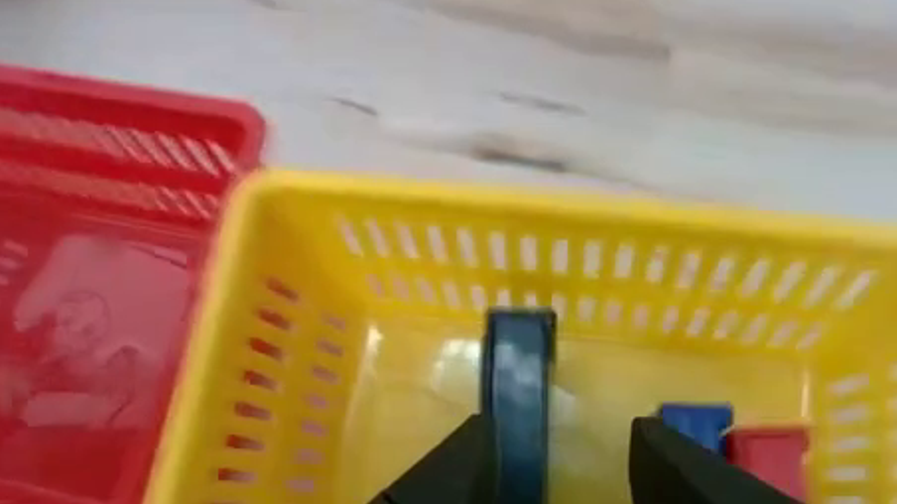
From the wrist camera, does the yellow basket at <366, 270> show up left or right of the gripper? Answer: left
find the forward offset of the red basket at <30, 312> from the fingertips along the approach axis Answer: 9.3 cm
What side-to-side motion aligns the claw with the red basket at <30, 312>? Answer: 16.0 cm left
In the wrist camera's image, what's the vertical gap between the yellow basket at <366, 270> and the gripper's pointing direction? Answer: 1.3 cm up
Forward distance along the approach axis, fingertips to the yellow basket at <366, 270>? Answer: 6.2 cm
